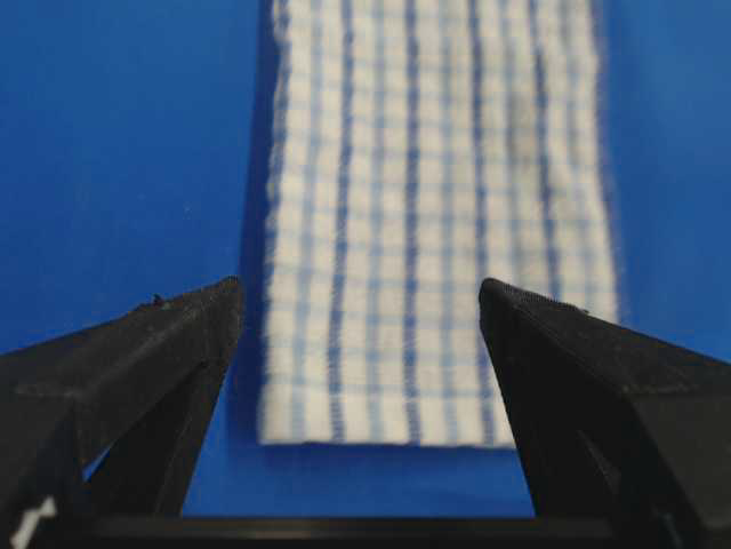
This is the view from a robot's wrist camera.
Q1. Need depth of the point at [599, 383] from the camera.
A1. Close to 3.9 inches.

Q2. Which of the point at [47, 463] and the blue covering at pixel [114, 138] is at the front, depth-wise?
A2. Looks like the point at [47, 463].

Q3. The point at [608, 178] or the point at [410, 490], which one's closer?
A3. The point at [410, 490] sits closer.

Q4. Check: the point at [71, 462] nearer than 5 inches to camera?
A4. Yes.

Q5. Please tell me the depth of the point at [111, 82] as seen from the camera.
A5. 11.4 inches.

Q6. How far from the camera would you say the point at [230, 68] is?
A6. Maybe 11.7 inches.

